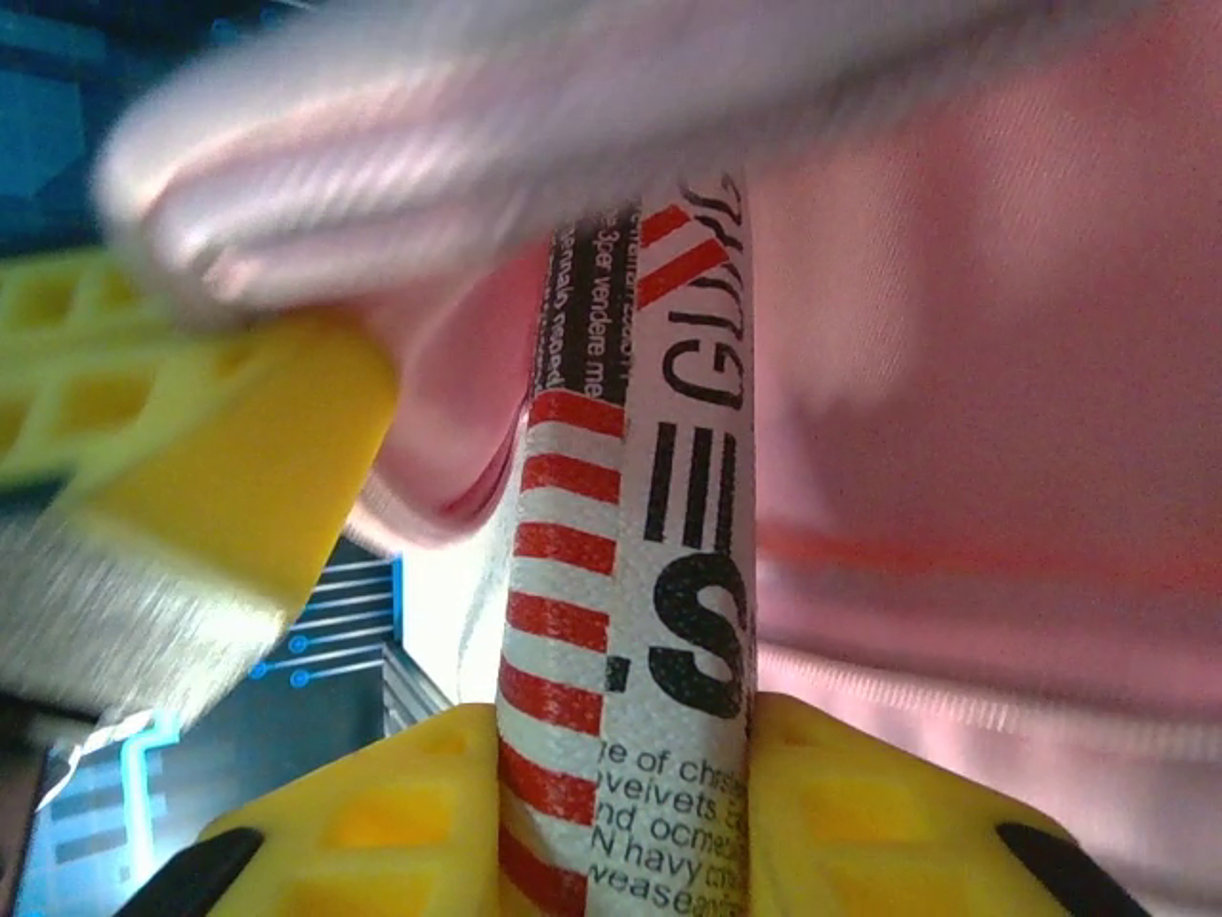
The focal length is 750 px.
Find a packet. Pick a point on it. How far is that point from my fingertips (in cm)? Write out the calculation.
Where the fingertips would meet: at (624, 743), depth ~ 9.3 cm
Packet: at (631, 497), depth ~ 7.7 cm
Forward = object depth - fingertip depth = 7.7 - 9.3 = -1.6 cm
Right of the fingertips ~ 0.0 cm
Down from the fingertips ~ -3.1 cm
Total distance = sqrt(forward**2 + right**2 + down**2) = sqrt((-1.6)**2 + 0.0**2 + (-3.1)**2) = 3.5 cm
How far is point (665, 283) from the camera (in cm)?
8.7
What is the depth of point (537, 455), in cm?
8.0
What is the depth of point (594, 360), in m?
0.083
